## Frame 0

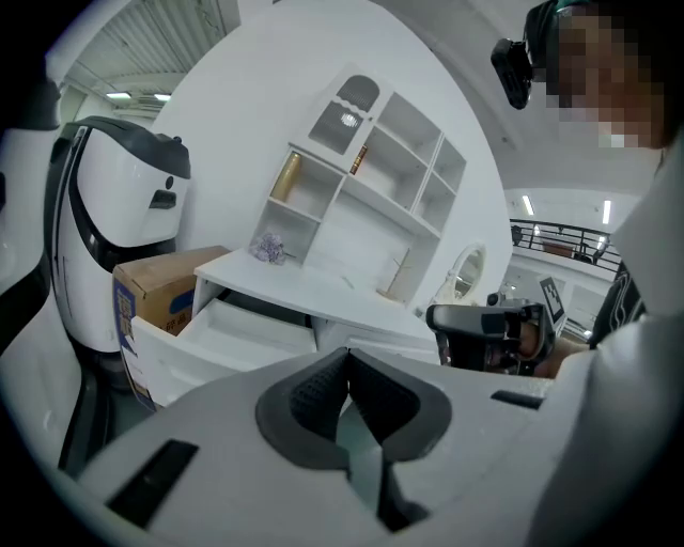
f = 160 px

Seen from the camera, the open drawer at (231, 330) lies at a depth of 44 cm.
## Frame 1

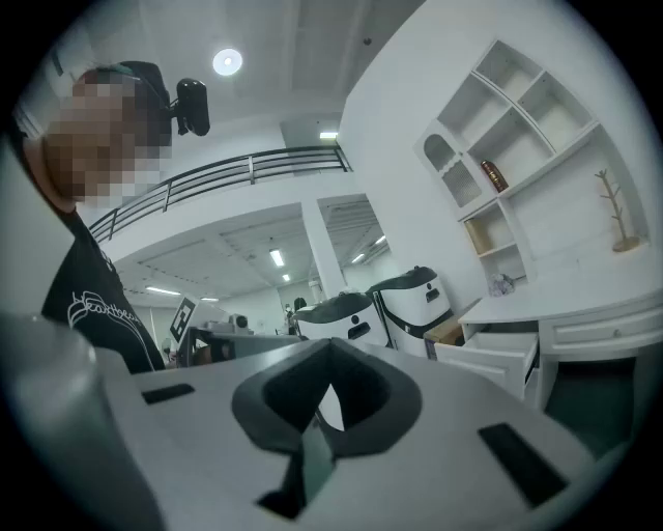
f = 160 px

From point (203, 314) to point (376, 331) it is 99 cm.
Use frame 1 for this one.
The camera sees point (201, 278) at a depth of 347 cm.
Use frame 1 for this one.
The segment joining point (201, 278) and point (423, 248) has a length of 487 cm.
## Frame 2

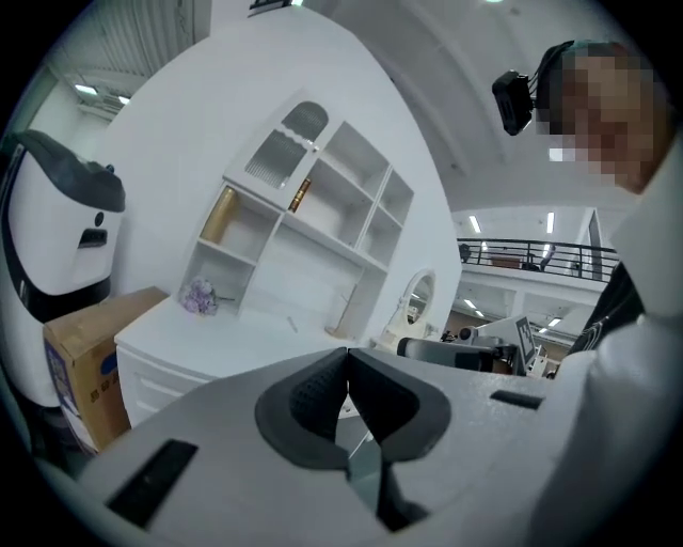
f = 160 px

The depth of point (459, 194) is 433 cm.
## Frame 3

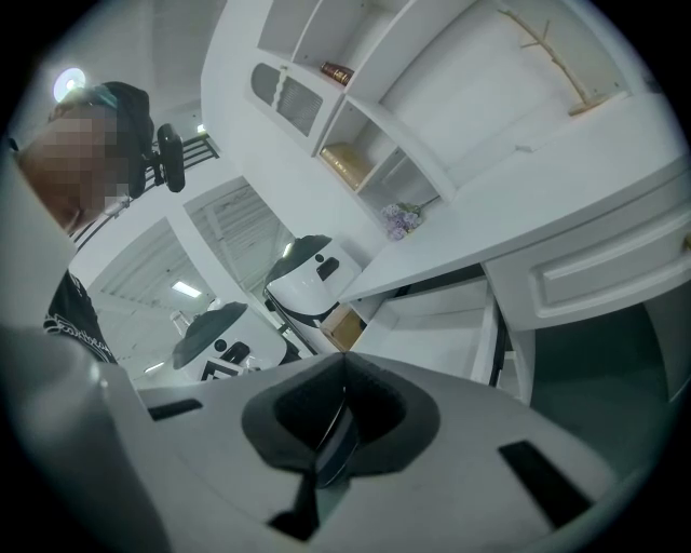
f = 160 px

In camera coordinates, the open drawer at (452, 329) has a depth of 33 cm.
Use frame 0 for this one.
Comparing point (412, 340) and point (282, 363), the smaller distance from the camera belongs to point (282, 363).
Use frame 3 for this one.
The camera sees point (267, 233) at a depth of 381 cm.
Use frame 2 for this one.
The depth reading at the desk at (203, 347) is 33 cm.
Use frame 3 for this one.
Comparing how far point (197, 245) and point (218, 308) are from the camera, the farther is point (197, 245).
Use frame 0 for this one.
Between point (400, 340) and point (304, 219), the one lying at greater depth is point (304, 219).
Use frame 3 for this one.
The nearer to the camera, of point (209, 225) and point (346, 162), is point (346, 162).
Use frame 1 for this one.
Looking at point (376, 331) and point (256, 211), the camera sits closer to point (376, 331).
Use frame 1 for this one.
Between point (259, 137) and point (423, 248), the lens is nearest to point (423, 248).
